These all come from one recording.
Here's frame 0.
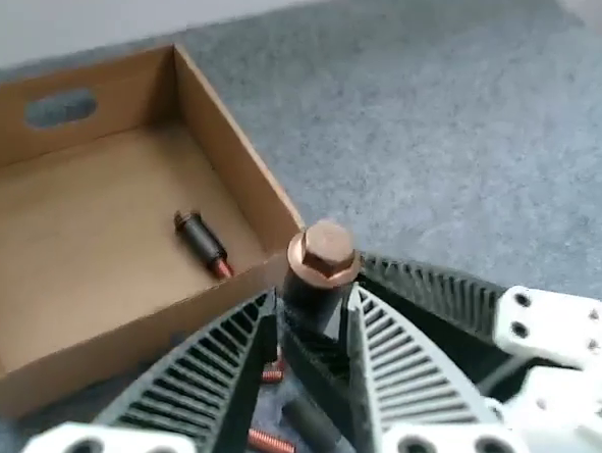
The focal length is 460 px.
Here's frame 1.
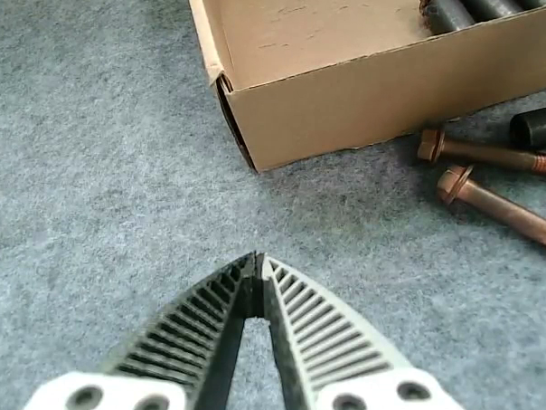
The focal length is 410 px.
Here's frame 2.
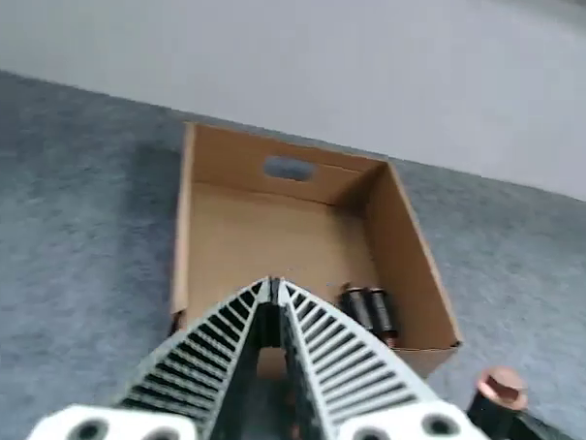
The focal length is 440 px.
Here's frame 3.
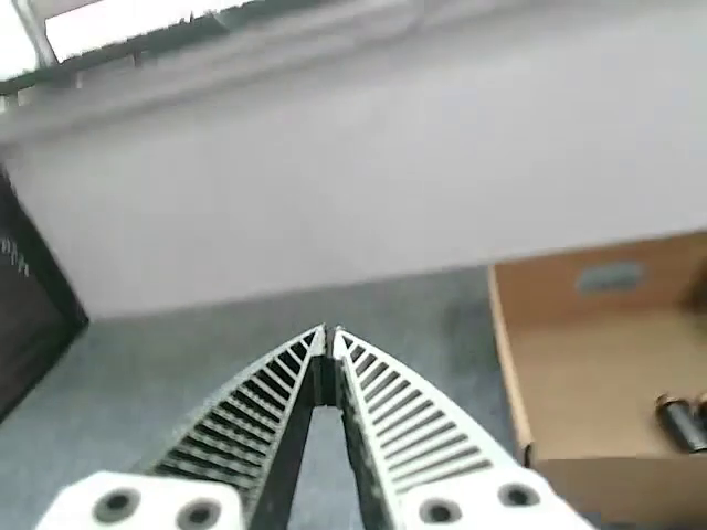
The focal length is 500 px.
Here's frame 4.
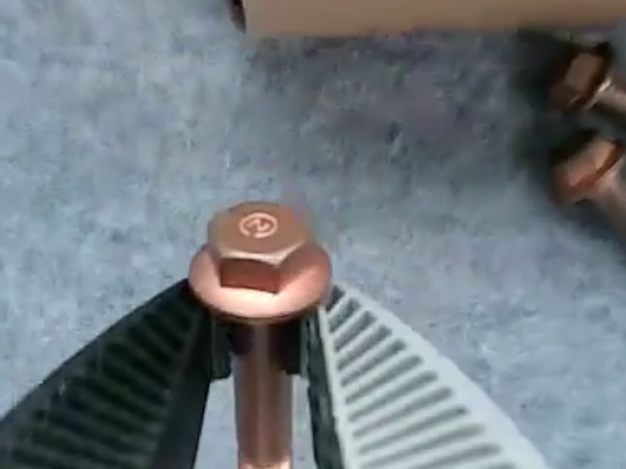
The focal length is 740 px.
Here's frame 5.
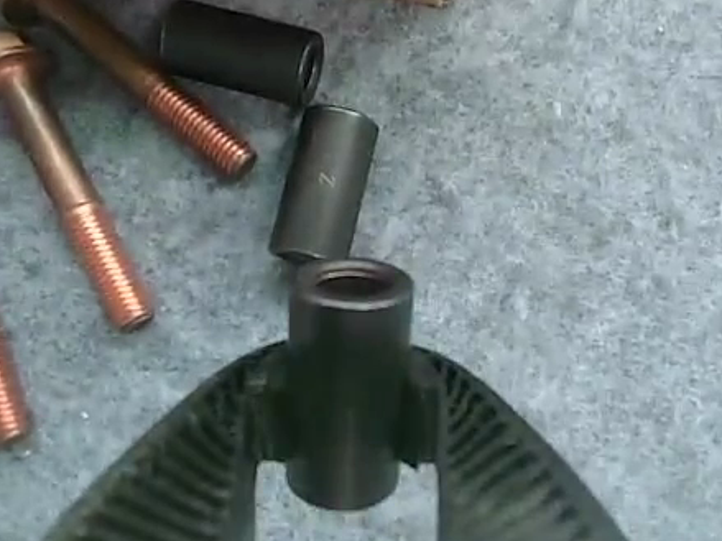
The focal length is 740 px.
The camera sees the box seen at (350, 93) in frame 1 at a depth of 15.9cm.
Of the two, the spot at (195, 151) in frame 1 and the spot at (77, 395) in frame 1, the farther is the spot at (195, 151) in frame 1.
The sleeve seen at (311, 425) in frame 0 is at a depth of 25.7cm.
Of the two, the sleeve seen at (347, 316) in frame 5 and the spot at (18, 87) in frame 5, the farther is the spot at (18, 87) in frame 5.
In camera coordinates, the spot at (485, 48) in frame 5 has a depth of 18.1cm.
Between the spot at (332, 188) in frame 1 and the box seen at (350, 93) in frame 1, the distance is 4.7cm.
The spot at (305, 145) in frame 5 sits 16.7cm from the camera.
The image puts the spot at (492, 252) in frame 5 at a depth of 17.3cm.
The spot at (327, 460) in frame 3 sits 34.5cm from the camera.
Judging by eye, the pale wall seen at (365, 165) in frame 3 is 49.1cm from the camera.
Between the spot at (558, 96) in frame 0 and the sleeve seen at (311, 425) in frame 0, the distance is 43.2cm.
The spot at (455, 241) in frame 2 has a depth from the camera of 47.4cm.
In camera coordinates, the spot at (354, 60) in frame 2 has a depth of 46.1cm.
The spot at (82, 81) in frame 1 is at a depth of 25.5cm.
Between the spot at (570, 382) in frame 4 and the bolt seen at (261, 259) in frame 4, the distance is 11.6cm.
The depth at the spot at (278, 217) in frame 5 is 16.7cm.
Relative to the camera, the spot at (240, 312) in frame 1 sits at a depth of 11.4cm.
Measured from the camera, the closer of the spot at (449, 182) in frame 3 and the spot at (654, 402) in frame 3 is the spot at (654, 402) in frame 3.
